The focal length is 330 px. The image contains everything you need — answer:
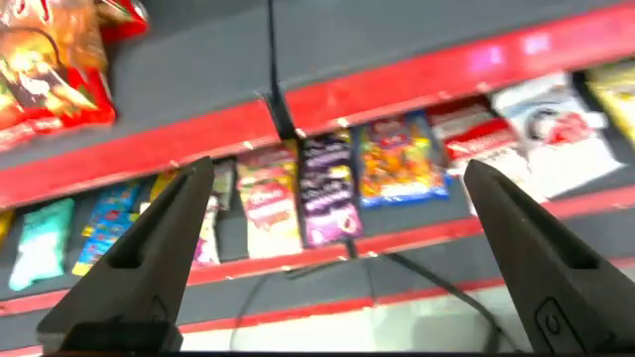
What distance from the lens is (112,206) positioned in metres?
0.787

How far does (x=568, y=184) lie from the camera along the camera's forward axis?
563 mm

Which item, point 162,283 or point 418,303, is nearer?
point 162,283

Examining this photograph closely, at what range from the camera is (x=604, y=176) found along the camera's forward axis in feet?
1.844

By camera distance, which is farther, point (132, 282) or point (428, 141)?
point (428, 141)

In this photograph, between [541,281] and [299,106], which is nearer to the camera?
[541,281]

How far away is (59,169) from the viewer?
32.7 centimetres

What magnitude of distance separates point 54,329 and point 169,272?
0.089ft

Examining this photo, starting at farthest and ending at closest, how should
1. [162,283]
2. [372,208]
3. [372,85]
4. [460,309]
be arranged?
1. [460,309]
2. [372,208]
3. [372,85]
4. [162,283]

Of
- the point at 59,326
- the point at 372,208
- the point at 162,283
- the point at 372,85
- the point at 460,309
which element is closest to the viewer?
the point at 59,326

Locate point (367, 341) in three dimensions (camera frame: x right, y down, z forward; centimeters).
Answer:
(14.8, 45.7, 95.1)

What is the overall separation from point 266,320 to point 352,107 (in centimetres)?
88.8

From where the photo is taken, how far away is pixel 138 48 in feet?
1.231

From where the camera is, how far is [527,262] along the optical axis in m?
0.090

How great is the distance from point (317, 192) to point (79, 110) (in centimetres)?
43.2

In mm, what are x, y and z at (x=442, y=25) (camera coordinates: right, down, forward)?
(101, -131, 262)

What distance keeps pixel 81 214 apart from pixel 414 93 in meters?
0.883

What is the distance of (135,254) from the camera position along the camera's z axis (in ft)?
0.271

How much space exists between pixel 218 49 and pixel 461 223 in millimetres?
493

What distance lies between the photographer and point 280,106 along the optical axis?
291 millimetres

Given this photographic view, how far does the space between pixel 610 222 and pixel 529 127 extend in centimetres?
53.4

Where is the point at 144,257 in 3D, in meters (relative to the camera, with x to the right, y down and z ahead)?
(-0.043, 0.018, 0.081)

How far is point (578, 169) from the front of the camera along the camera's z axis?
1.842 ft
